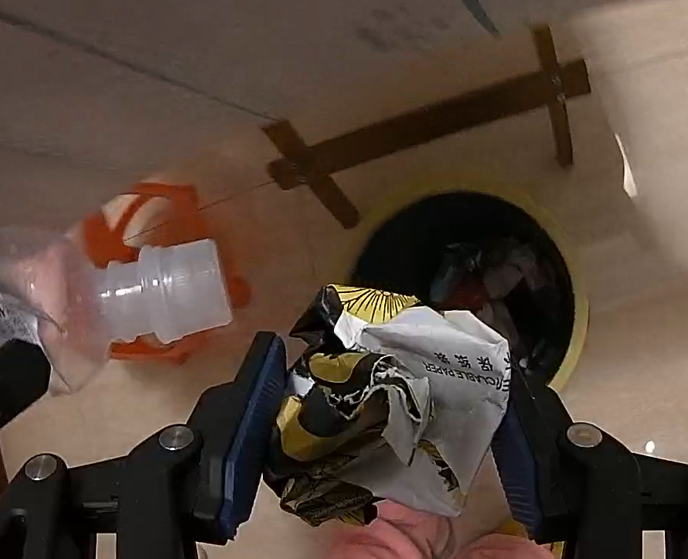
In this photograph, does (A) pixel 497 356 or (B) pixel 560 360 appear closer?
(A) pixel 497 356

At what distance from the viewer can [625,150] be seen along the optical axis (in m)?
0.563

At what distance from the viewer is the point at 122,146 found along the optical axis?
0.191 metres

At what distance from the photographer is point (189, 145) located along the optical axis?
0.681 ft

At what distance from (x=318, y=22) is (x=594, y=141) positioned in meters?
0.586

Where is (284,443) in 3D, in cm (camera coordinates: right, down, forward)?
(-1.3, 3.4, 9.4)

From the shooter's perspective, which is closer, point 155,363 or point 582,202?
point 582,202

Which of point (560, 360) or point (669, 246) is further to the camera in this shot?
point (669, 246)

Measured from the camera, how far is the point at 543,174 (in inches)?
24.30

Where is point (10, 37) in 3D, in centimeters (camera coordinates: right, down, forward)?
(-10.2, -6.8, 10.2)

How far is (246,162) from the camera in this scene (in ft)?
2.758

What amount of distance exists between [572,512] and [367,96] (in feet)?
2.422

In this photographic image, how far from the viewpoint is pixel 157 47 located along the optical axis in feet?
0.420

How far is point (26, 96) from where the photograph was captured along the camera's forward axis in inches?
5.20

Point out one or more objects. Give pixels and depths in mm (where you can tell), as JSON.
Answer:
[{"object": "round bin", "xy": [473, 273]}, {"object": "crumpled wrapper", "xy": [396, 404], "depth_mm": 90}, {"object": "bottle", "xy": [63, 304]}]

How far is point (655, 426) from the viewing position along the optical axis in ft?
1.775

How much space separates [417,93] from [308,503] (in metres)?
0.689

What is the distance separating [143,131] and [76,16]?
80mm
